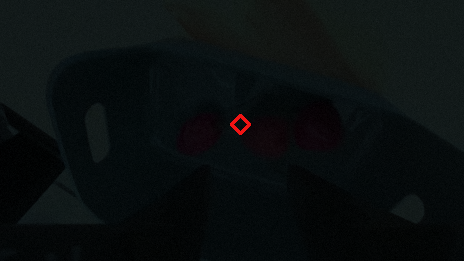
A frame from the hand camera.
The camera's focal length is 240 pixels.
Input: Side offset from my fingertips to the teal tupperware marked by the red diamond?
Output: 0.4cm left.
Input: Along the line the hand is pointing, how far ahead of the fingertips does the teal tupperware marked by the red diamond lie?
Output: Around 4.2cm forward.
